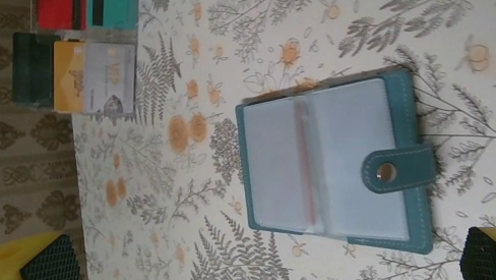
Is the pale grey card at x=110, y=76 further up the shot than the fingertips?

yes

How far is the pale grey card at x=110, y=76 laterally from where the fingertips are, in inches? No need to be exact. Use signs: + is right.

-7

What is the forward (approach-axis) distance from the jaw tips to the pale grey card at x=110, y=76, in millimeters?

386

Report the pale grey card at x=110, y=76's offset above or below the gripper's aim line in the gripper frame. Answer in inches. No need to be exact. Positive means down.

4

